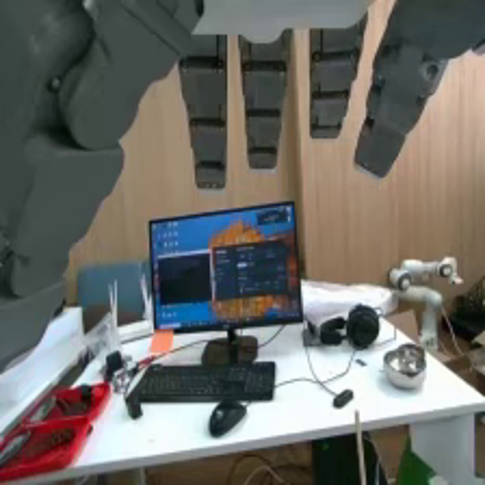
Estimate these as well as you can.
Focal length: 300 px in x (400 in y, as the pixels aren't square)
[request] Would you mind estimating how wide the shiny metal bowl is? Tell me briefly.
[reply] Probably around 112 mm.
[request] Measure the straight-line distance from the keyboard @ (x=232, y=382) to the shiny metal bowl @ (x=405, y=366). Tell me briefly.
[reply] roughly 494 mm
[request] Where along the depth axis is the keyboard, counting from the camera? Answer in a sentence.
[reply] The keyboard sits about 905 mm away.
